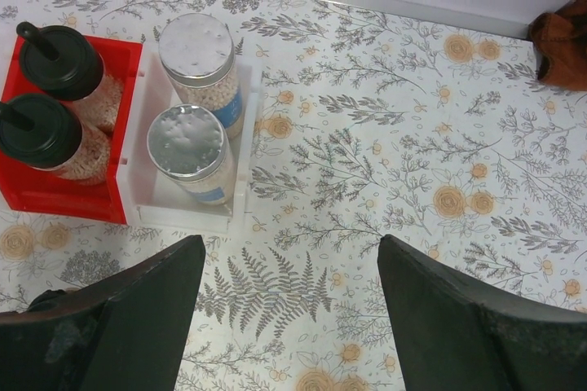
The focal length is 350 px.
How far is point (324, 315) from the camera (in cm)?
39.4
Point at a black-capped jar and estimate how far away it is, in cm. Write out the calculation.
Location: (41, 136)
Edges: (34, 168), (62, 105)
Size in the image = √((62 - 34)² + (168 - 105)²) = 69 px
Physical size ≈ 6.1 cm
Distance from the camera = focal length · physical size / size in the image = 350 · 6.1 / 69 = 30.9 cm
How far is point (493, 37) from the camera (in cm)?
45.9
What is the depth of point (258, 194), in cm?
41.2
